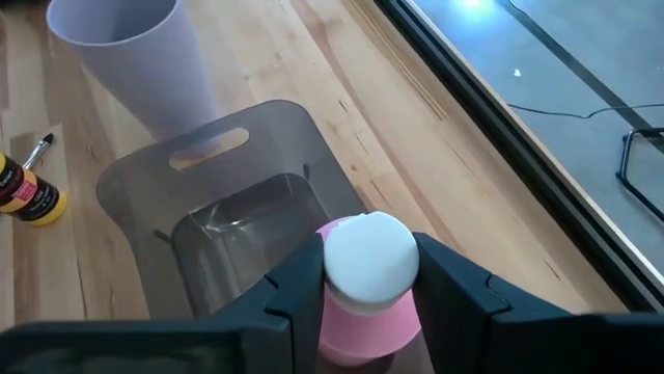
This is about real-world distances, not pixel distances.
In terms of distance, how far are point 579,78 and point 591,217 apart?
1.662 metres

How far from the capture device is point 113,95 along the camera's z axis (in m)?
0.232

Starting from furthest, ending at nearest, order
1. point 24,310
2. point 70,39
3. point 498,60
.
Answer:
point 498,60
point 24,310
point 70,39

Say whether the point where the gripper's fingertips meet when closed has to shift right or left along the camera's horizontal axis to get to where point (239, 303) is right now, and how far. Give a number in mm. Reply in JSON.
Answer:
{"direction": "left", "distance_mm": 29}

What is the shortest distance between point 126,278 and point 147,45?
171mm

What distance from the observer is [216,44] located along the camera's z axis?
374 mm

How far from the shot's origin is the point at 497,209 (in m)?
0.286

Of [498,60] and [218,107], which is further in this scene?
[498,60]

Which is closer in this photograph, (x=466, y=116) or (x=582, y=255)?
(x=582, y=255)

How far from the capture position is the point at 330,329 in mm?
107

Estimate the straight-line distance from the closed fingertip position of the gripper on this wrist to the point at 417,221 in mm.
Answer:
179

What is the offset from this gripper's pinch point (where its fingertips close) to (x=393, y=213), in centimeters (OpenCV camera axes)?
(3.5, 0.4, 17.3)

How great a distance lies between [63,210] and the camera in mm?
275

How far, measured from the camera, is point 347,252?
9.2 centimetres

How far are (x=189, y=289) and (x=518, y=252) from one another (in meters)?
0.258

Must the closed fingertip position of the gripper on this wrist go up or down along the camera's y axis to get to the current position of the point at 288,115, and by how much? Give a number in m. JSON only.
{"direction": "up", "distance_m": 0.068}

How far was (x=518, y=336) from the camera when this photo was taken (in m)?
0.050

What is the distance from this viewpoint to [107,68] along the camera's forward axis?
0.661ft

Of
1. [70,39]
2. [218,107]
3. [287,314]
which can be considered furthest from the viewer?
[218,107]

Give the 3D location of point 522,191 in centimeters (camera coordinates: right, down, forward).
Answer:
(16.1, 0.5, 29.4)

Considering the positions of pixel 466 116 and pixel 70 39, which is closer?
pixel 70 39

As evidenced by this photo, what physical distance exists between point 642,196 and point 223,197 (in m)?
1.567

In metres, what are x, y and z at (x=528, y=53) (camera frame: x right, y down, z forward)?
(0.920, -0.646, 1.622)

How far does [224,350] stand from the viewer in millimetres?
35

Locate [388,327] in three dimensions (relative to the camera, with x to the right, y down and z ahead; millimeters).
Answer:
(15, 45, 106)

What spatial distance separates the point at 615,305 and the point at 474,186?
134mm

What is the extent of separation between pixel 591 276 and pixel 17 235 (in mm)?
457
